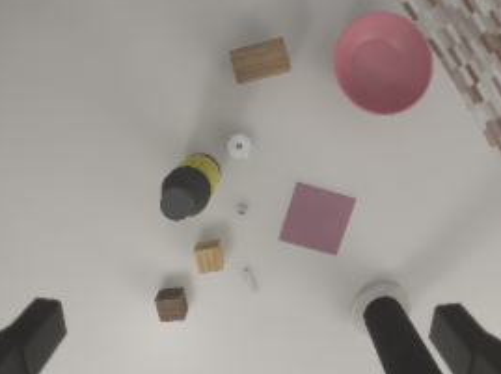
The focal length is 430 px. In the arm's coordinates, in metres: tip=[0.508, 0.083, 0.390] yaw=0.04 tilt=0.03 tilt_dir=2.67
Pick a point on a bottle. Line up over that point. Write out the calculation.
Bottle: pixel (189, 187)
Spot straight below the gripper: (260, 144)
Error right in the image ≈ -0.067 m
Error up in the image ≈ -0.026 m
Image right, in the arm's axes = (cos(yaw), sin(yaw)) = (cos(0.04), sin(0.04)) = (0.999, 0.040)
Image up, in the arm's axes = (-sin(yaw), cos(yaw)) = (-0.040, 0.999)
Move = error right × image right + error up × image up = -0.067 × (0.999, 0.040) + (-0.026) × (-0.040, 0.999) = (-0.066, -0.029) m
Goal = tip + move = (0.508, 0.083) + (-0.066, -0.029) = (0.442, 0.054) m
Distance to move = √((-0.066)² + (-0.029)²) = 0.072 m
Lined up before the move (within 0.02 m)? 0.072 ≥ 0.02, so no
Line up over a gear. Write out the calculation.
Gear: pixel (239, 140)
Spot straight below the gripper: (260, 144)
Error right in the image ≈ -0.026 m
Error up in the image ≈ 0.006 m
Image right, in the arm's axes = (cos(yaw), sin(yaw)) = (cos(0.04), sin(0.04)) = (0.999, 0.040)
Image up, in the arm's axes = (-sin(yaw), cos(yaw)) = (-0.040, 0.999)
Move = error right × image right + error up × image up = -0.026 × (0.999, 0.040) + 0.006 × (-0.040, 0.999) = (-0.026, 0.005) m
Goal = tip + move = (0.508, 0.083) + (-0.026, 0.005) = (0.482, 0.088) m
Distance to move = √((-0.026)² + 0.005²) = 0.026 m
Lined up before the move (within 0.02 m)? 0.026 ≥ 0.02, so no
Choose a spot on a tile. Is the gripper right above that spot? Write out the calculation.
Tile: pixel (317, 218)
Spot straight below the gripper: (260, 144)
Error right in the image ≈ 0.077 m
Error up in the image ≈ -0.096 m
Image right, in the arm's axes = (cos(yaw), sin(yaw)) = (cos(0.04), sin(0.04)) = (0.999, 0.040)
Image up, in the arm's axes = (-sin(yaw), cos(yaw)) = (-0.040, 0.999)
Move = error right × image right + error up × image up = 0.077 × (0.999, 0.040) + (-0.096) × (-0.040, 0.999) = (0.081, -0.093) m
Goal = tip + move = (0.508, 0.083) + (0.081, -0.093) = (0.589, -0.010) m
Distance to move = √(0.081² + (-0.093)²) = 0.123 m
Lined up (within 0.02 m)? 0.123 ≥ 0.02, so no
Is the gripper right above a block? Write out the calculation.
Block: pixel (259, 60)
Spot straight below the gripper: (260, 144)
Error right in the image ≈ -0.002 m
Error up in the image ≈ 0.101 m
Image right, in the arm's axes = (cos(yaw), sin(yaw)) = (cos(0.04), sin(0.04)) = (0.999, 0.040)
Image up, in the arm's axes = (-sin(yaw), cos(yaw)) = (-0.040, 0.999)
Move = error right × image right + error up × image up = -0.002 × (0.999, 0.040) + 0.101 × (-0.040, 0.999) = (-0.006, 0.101) m
Goal = tip + move = (0.508, 0.083) + (-0.006, 0.101) = (0.502, 0.184) m
Distance to move = √((-0.006)² + 0.101²) = 0.101 m
Lined up (within 0.02 m)? 0.101 ≥ 0.02, so no
